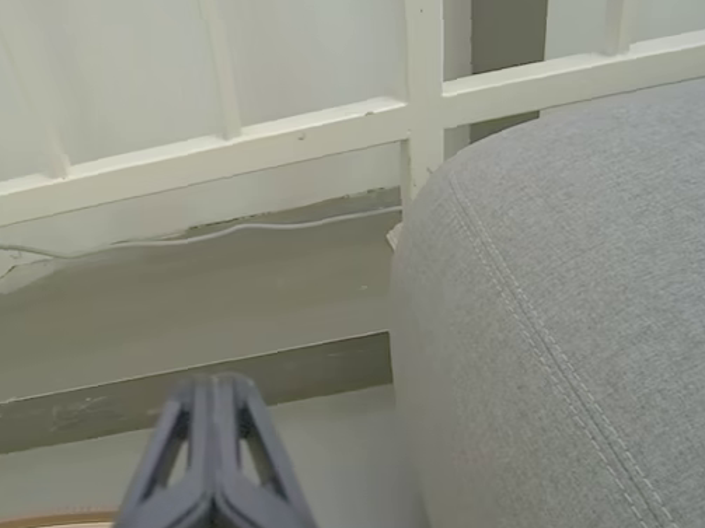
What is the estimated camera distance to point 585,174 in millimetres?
416

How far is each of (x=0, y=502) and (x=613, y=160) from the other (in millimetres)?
644

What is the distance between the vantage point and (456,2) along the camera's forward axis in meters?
1.01

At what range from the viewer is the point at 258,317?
0.79 meters

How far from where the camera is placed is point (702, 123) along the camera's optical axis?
42.8 centimetres

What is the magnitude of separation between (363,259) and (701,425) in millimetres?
612

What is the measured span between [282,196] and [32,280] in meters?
0.39

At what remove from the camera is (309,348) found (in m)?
0.73

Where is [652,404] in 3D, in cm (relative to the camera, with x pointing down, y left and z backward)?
(5.3, -10.9, -28.1)

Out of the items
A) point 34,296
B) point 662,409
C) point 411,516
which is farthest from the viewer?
point 34,296

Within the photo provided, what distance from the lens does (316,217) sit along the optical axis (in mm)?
971

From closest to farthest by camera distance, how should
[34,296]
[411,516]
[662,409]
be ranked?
[662,409]
[411,516]
[34,296]

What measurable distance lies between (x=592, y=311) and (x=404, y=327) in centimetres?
18.4

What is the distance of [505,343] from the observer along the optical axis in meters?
0.35

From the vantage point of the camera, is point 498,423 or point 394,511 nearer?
point 498,423

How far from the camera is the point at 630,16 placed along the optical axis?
2.582 feet

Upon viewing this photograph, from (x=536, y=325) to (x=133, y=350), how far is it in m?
0.53

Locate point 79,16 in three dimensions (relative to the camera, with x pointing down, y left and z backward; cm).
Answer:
(-33.1, 35.5, -89.3)

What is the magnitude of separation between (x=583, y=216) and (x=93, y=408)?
546 millimetres

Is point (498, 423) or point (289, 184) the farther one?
point (289, 184)

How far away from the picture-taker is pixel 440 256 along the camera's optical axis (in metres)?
0.44

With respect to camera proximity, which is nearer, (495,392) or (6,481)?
(495,392)

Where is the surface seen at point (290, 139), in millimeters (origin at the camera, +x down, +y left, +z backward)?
(-133, 66, -763)
